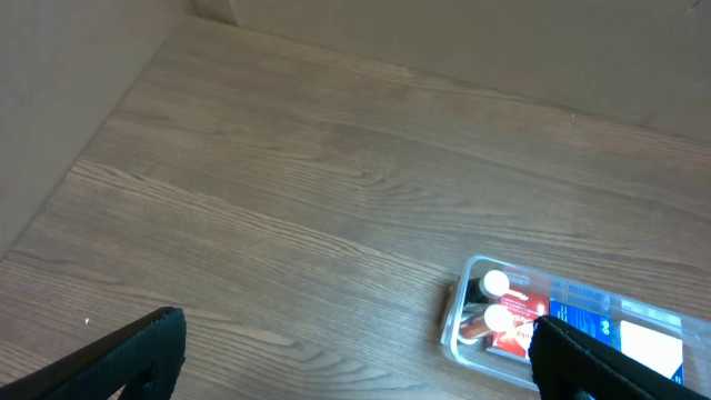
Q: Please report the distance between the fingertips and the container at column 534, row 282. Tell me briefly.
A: The fingertips are 444 mm from the container.
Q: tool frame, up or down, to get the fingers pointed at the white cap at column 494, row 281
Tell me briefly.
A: Go down.
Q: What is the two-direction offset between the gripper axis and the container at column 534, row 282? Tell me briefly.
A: Move the gripper 231 mm right and 228 mm down.
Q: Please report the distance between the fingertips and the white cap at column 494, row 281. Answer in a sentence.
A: The fingertips are 369 mm from the white cap at column 494, row 281.
